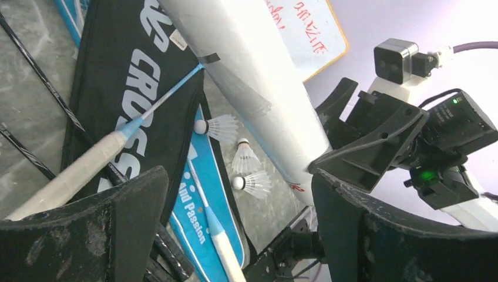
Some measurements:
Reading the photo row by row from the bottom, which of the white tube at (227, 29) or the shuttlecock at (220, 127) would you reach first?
the shuttlecock
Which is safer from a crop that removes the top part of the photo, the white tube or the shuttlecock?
the shuttlecock
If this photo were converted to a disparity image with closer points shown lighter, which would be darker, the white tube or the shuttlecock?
the shuttlecock
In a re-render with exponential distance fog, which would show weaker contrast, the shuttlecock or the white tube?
the shuttlecock
